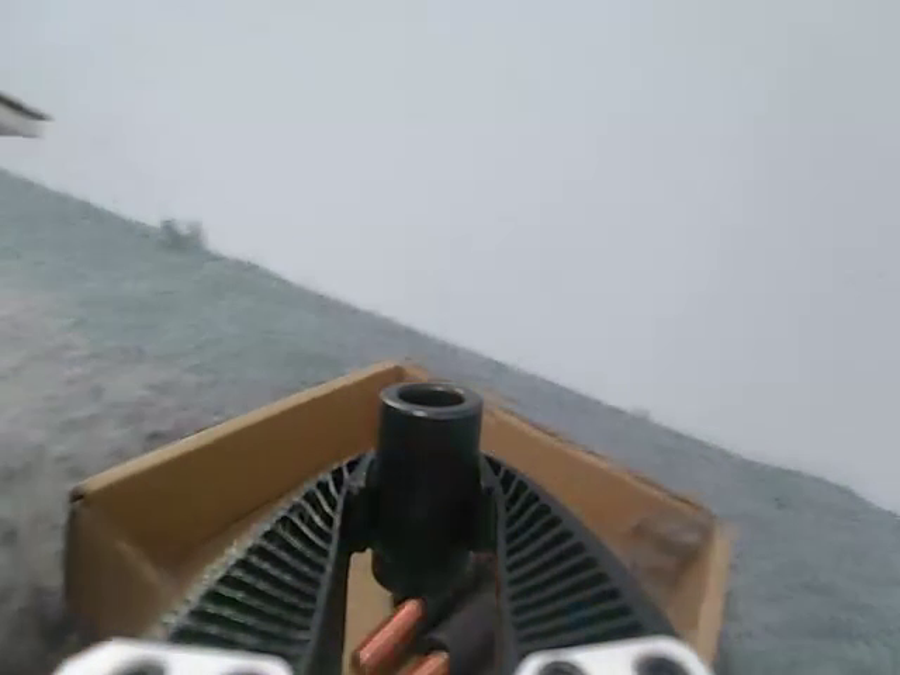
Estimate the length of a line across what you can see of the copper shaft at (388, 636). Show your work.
Real size ≈ 1.1 cm
Endpoints: (378, 626), (404, 652)
Size in the image = √((404 - 378)² + (652 - 626)²) = 37 px
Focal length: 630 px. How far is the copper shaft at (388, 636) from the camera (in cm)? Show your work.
Distance = focal length · real size / size in the image = 630 · 1.1 / 37 = 18.7 cm
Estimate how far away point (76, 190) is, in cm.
51.9
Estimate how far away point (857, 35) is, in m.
0.340
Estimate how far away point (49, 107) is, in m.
0.504
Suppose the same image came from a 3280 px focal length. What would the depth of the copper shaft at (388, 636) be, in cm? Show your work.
Distance = focal length · real size / size in the image = 3280 · 1.1 / 37 = 97.5 cm
